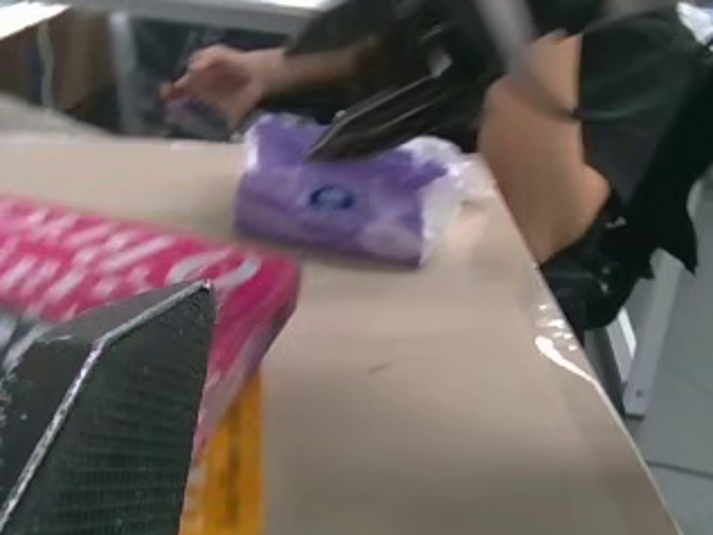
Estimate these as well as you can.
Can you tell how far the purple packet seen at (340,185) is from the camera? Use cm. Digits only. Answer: 53.0
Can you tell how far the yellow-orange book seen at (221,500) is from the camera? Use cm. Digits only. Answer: 30.1
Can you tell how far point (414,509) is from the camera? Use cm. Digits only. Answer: 34.1
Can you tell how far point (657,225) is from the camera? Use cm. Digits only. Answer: 93.5
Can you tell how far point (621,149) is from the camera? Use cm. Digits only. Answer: 82.7
